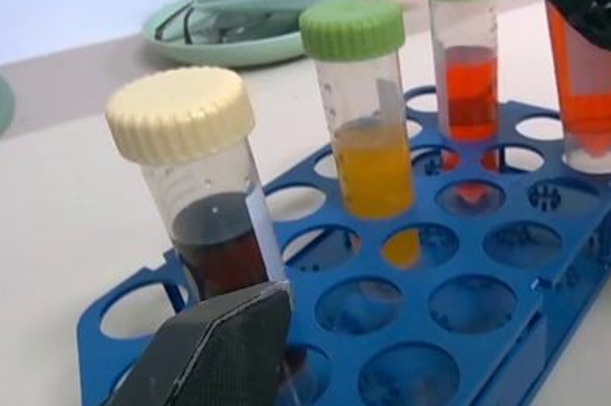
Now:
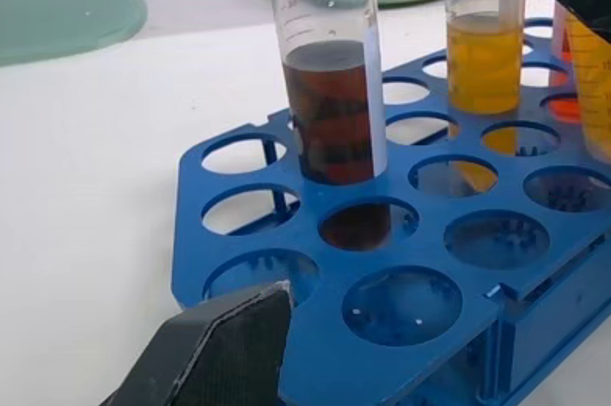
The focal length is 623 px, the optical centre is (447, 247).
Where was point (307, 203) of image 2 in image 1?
hidden
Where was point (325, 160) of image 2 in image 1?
hidden
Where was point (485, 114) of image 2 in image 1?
[382, 220]
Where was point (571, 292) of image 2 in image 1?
out of view
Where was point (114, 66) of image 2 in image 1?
out of view
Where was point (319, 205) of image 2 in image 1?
hidden
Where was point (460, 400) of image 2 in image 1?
out of view
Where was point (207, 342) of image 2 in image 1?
on the gripper
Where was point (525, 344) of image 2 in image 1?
out of view
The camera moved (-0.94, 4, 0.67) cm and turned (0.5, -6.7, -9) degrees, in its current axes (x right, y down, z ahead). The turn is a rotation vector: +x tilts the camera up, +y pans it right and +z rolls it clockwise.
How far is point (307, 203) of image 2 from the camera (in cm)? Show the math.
In image 1: hidden, so can't triangulate
Depth by eye ≈ 18.2 cm
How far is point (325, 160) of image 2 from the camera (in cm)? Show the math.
In image 1: hidden, so can't triangulate
Depth by eye ≈ 18.7 cm
